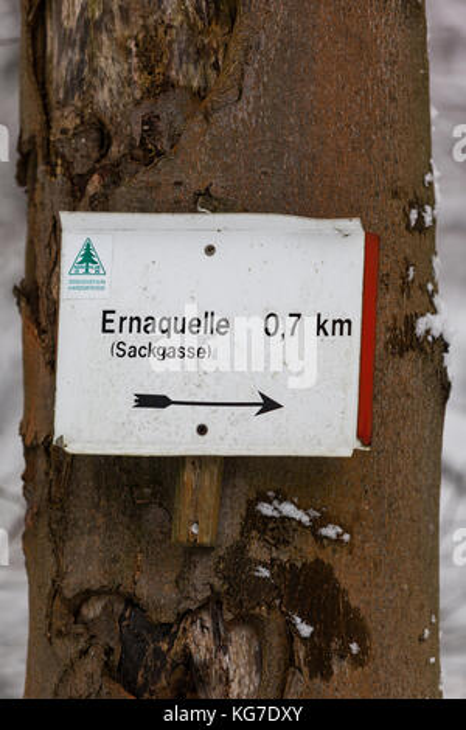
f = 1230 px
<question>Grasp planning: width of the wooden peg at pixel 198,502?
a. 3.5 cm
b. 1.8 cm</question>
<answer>a</answer>
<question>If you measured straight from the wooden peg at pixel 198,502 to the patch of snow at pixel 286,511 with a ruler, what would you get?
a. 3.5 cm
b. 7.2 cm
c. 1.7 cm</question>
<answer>b</answer>
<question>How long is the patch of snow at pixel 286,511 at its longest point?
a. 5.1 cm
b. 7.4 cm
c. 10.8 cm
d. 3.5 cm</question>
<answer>a</answer>
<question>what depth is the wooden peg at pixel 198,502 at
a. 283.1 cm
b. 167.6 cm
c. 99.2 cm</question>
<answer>c</answer>
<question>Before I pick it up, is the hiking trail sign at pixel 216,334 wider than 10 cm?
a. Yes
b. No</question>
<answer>a</answer>
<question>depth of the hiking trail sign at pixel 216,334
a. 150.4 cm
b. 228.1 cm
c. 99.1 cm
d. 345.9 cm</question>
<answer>c</answer>
